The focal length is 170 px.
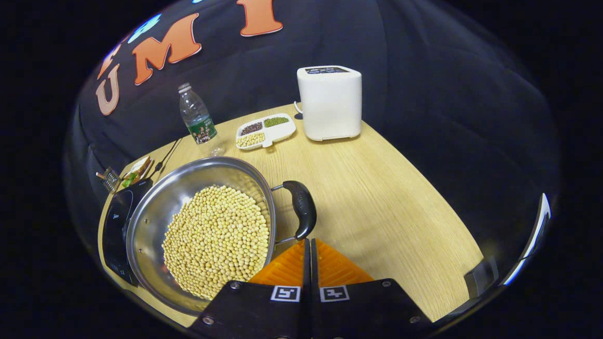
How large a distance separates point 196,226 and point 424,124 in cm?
83.8

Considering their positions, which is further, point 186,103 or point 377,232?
point 186,103

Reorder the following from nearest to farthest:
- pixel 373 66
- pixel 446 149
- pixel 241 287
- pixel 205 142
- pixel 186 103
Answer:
pixel 241 287
pixel 186 103
pixel 205 142
pixel 446 149
pixel 373 66

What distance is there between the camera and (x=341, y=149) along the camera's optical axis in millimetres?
331

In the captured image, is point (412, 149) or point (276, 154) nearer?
point (276, 154)

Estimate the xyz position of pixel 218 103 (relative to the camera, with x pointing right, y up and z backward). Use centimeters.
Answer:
(-36.0, 31.9, -60.0)

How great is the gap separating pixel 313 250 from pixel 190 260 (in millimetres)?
203

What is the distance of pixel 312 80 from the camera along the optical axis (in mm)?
255

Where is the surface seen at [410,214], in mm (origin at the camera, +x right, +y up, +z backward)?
(152, -71, -189)

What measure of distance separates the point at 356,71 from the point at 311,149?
20.9 centimetres

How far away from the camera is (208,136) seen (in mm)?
345

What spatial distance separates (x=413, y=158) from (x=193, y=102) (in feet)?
2.92

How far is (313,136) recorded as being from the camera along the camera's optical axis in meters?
0.35

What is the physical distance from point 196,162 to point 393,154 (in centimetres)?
36.7

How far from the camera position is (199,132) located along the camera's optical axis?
323 mm

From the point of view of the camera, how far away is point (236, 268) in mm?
165

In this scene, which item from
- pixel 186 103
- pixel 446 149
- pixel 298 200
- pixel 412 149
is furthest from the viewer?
pixel 412 149

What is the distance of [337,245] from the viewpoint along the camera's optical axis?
7.08 inches

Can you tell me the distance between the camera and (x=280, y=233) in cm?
20.7

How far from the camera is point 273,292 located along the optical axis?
59mm

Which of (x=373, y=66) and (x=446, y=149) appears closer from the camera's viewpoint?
(x=446, y=149)

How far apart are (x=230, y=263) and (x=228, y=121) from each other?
1.897ft

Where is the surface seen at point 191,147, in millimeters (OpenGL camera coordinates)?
(-381, 86, -483)
